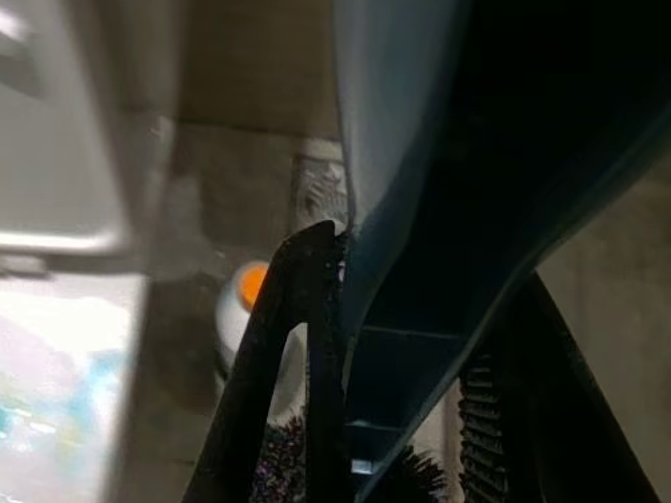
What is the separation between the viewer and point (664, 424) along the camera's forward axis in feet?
2.746

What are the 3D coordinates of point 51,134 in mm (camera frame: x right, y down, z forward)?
(-102, -41, 306)

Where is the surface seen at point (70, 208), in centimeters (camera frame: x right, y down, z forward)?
(-10.9, -1.7, 35.0)

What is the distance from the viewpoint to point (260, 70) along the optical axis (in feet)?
2.636

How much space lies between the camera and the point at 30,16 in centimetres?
25.5

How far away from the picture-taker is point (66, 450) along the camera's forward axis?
0.388 m

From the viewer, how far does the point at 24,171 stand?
1.072 ft

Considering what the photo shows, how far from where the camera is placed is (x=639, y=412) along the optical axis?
2.758ft

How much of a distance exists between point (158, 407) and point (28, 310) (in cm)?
40.7

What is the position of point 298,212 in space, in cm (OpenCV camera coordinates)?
(-4.0, -3.8, 87.9)

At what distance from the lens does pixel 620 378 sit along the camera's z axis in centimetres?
84.9

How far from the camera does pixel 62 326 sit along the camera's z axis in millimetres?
401

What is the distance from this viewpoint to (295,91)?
834 millimetres

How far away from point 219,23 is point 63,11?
500 mm
